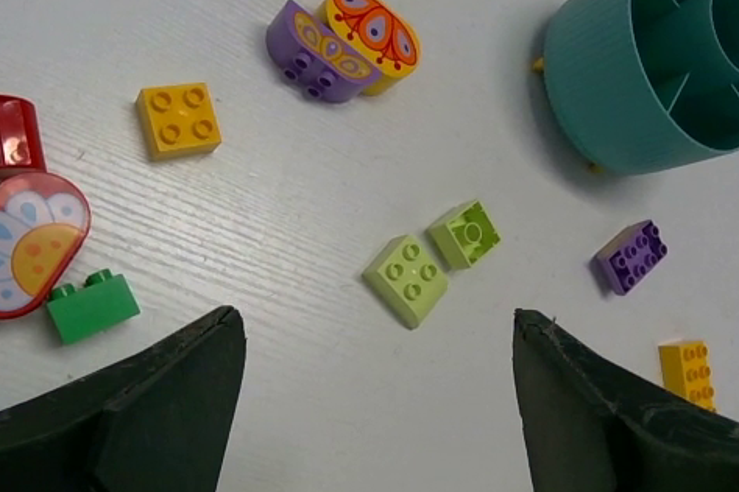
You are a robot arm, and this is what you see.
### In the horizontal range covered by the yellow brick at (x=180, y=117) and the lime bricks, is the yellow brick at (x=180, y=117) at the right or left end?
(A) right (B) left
(B)

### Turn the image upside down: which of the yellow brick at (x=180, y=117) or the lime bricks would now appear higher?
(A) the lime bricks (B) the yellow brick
(A)

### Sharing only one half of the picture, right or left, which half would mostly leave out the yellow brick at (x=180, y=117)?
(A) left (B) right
(B)

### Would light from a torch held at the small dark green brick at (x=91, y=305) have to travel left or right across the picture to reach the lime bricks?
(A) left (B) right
(B)

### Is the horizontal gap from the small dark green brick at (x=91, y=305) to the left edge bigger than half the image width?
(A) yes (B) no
(B)

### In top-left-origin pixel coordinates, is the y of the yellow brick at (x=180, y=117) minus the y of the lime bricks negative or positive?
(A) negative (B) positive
(A)

